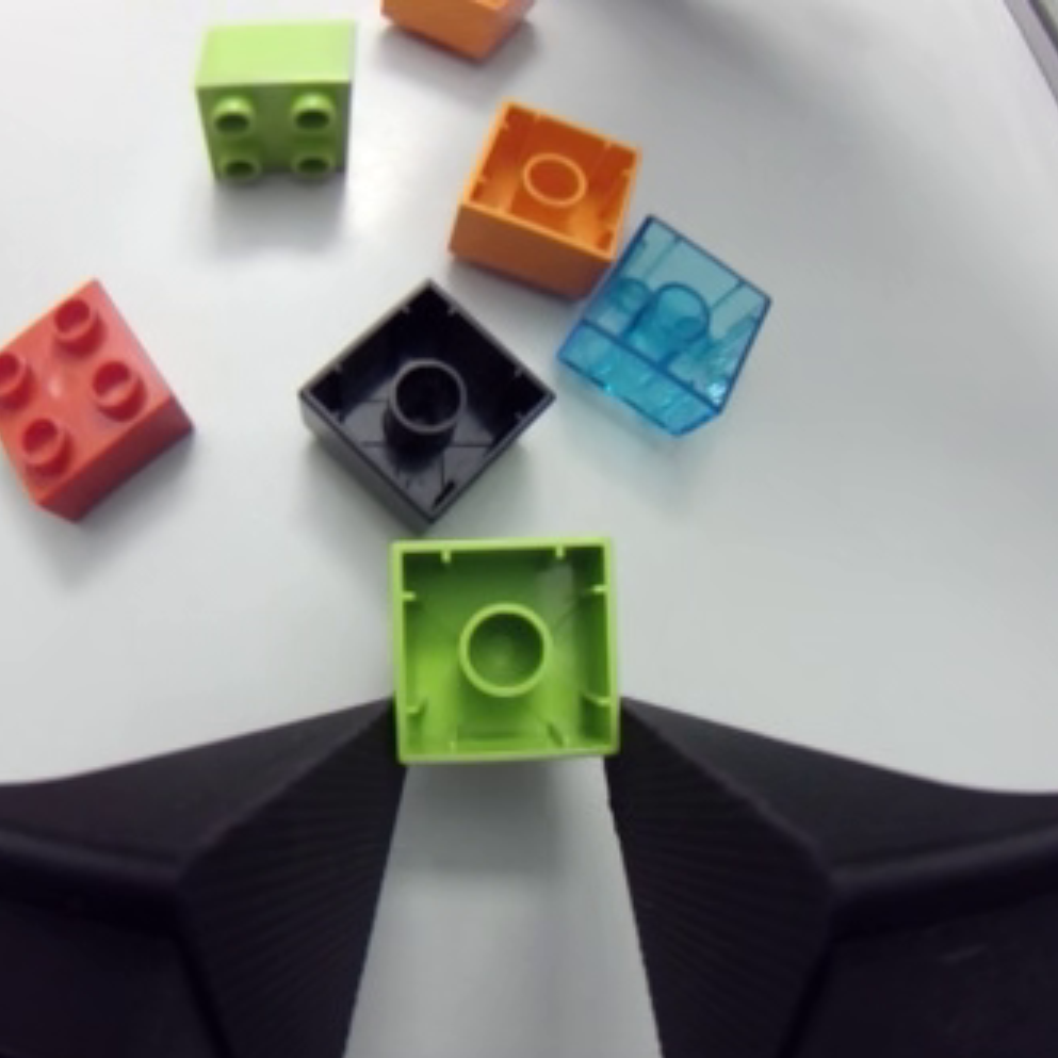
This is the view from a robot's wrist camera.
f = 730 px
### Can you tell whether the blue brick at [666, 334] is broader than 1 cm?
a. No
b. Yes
b.

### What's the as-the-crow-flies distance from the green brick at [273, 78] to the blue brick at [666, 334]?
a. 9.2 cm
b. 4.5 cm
a.

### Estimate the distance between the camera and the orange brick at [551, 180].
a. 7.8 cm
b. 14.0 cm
b.

